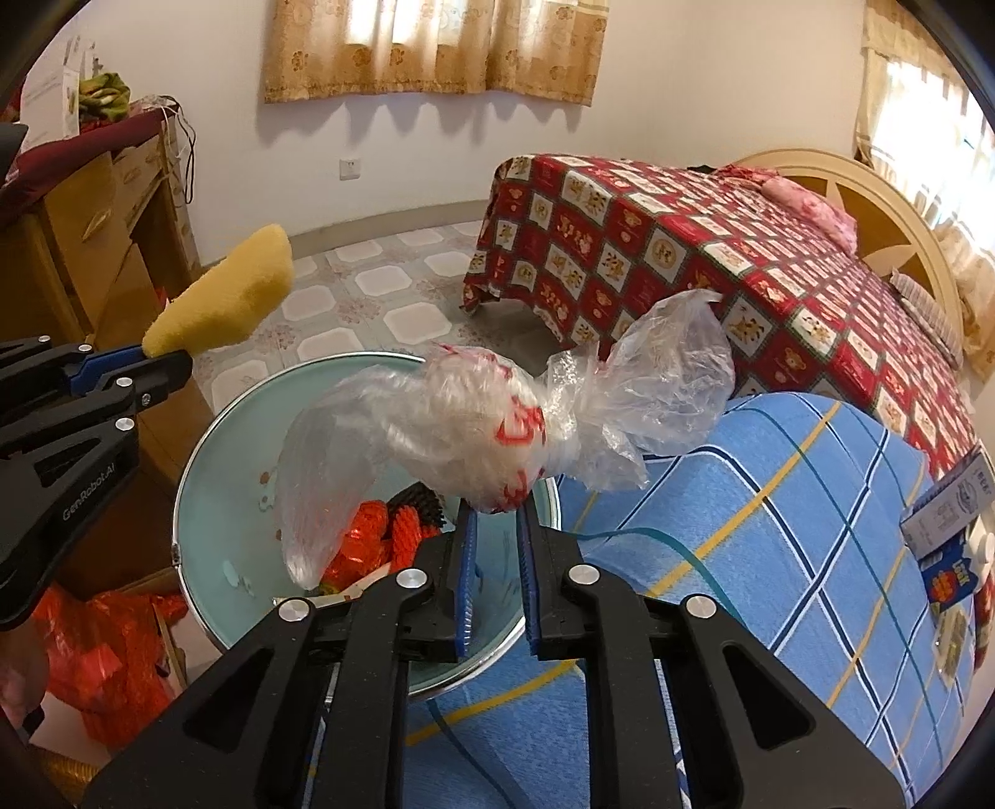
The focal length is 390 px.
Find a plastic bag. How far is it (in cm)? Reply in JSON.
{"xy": [471, 425], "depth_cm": 10.1}
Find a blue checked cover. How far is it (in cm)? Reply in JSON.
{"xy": [789, 504], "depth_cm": 20.2}
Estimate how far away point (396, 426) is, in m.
0.10
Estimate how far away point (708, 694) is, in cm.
4.3
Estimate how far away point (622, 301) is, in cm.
75.3
